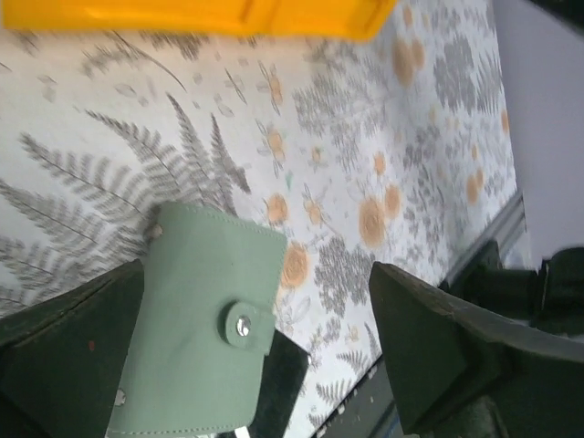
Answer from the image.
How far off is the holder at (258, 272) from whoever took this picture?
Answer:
roughly 21.4 cm
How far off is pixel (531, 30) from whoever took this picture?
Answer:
roughly 64.3 cm
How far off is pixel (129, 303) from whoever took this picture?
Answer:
roughly 12.7 cm
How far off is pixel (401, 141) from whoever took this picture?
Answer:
roughly 38.6 cm
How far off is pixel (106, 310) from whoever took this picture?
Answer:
roughly 10.8 cm
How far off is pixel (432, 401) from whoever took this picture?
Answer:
roughly 9.8 cm
